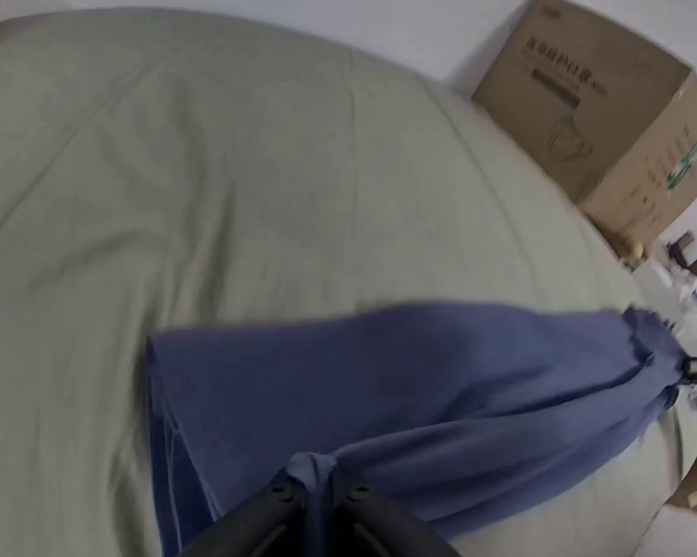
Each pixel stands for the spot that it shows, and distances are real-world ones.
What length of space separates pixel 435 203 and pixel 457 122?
0.43m

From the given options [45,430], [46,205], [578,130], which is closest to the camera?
[45,430]

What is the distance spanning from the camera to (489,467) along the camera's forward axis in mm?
175

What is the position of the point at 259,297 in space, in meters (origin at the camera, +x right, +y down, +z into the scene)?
(-0.052, 0.011, 0.200)

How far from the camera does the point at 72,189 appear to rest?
19.5 centimetres

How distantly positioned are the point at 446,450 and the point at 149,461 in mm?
150

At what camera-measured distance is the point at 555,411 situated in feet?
0.72

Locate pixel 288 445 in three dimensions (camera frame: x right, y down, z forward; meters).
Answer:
(-0.027, 0.076, 0.145)

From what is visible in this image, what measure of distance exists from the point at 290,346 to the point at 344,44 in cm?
99.0

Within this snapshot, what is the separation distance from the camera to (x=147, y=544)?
0.10 m

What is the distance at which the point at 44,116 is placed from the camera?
9.20 inches

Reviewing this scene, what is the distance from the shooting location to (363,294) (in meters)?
0.23

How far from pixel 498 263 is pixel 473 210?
0.280ft

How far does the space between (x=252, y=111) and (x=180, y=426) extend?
1.112 ft

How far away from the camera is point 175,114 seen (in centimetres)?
29.9

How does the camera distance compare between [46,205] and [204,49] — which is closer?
[46,205]

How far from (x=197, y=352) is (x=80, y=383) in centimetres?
6.2

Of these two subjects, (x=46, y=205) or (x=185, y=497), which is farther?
(x=46, y=205)

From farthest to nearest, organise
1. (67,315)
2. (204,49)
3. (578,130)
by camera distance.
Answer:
(578,130)
(204,49)
(67,315)

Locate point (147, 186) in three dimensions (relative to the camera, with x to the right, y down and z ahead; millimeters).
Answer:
(-144, -71, 223)

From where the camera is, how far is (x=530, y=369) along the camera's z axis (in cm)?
23.9

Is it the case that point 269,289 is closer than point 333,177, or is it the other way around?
point 269,289

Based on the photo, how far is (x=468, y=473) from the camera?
16.9 centimetres
